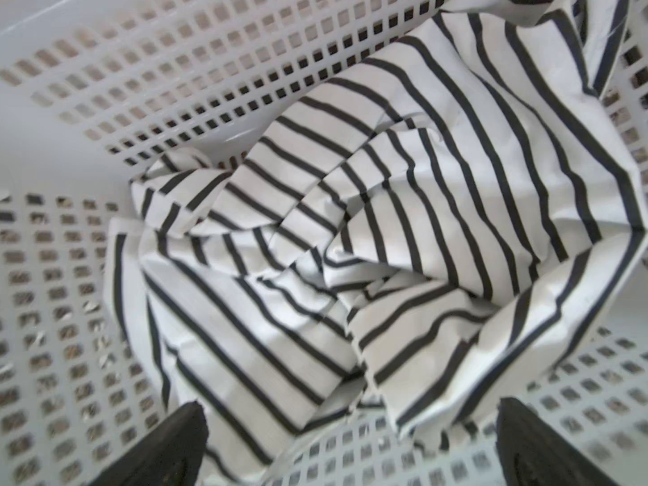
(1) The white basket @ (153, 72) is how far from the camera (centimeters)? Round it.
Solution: Somewhere near 17cm.
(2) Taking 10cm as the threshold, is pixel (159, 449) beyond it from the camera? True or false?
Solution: false
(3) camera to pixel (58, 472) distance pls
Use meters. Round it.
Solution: I'd estimate 0.15m.
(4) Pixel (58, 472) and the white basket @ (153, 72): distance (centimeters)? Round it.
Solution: roughly 19cm
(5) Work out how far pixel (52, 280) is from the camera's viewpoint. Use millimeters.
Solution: Pixel (52, 280) sits about 171mm away.
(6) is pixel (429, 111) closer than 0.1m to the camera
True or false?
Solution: false
